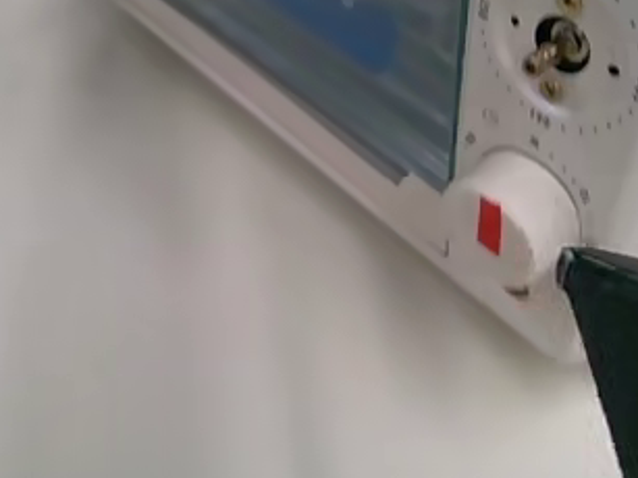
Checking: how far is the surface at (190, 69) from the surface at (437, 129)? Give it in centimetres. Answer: The estimated distance from the surface at (437, 129) to the surface at (190, 69) is 19cm.
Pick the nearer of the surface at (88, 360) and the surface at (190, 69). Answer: Between the surface at (190, 69) and the surface at (88, 360), the nearer to the camera turns out to be the surface at (88, 360).
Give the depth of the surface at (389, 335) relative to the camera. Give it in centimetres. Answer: The distance between the lens and the surface at (389, 335) is 30cm.
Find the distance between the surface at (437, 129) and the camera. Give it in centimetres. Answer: The surface at (437, 129) lies at roughly 26cm from the camera.
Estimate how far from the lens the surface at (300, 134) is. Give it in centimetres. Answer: The distance from the camera to the surface at (300, 134) is 34cm.
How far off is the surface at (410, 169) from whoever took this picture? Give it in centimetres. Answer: Along the camera's viewing axis, the surface at (410, 169) is 29cm out.
